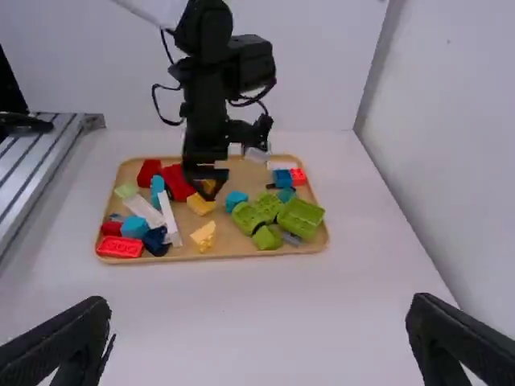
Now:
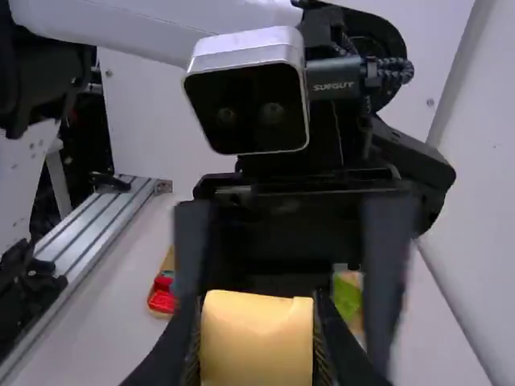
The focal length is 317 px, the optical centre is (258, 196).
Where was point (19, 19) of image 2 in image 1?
out of view
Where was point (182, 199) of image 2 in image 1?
[121, 134]
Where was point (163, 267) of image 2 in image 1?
[109, 210]
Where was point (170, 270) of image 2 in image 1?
[117, 212]
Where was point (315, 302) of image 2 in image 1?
on the gripper
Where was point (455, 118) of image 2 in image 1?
[407, 11]
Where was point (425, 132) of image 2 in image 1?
[375, 31]
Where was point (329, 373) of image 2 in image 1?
on the gripper
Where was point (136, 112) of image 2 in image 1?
[35, 29]
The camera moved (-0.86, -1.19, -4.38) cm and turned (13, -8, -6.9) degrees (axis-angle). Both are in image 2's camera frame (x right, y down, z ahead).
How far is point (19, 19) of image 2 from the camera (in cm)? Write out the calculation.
Same point in image 1: out of view, so can't triangulate
Estimated depth ≈ 19.7 cm
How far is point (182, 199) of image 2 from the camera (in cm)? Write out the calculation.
Same point in image 1: (121, 134)
Lens distortion: small
Without the rotation = (121, 134) rotated by (-13, 8, 6.9) degrees = (177, 196)
Parallax in x = 177 - 182 = -5 px, too small to triangulate
Estimated depth ≈ 84.9 cm
